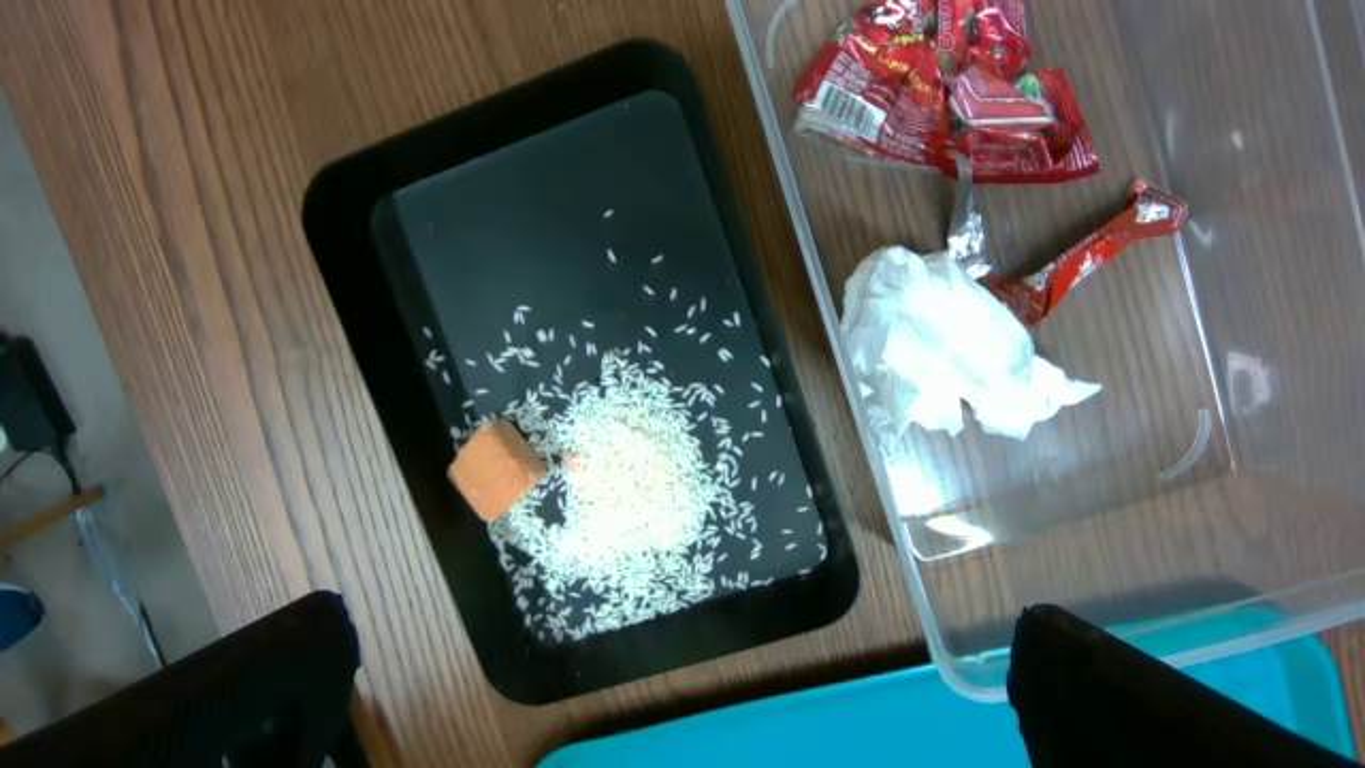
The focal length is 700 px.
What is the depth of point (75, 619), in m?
1.31
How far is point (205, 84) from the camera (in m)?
0.34
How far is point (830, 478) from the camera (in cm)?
33.1
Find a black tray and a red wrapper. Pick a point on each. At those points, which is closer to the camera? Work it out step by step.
Black tray: pixel (457, 222), depth ≈ 33.8 cm
Red wrapper: pixel (911, 43), depth ≈ 29.3 cm
Compare the depths: 29.3 < 33.8
Closer: red wrapper
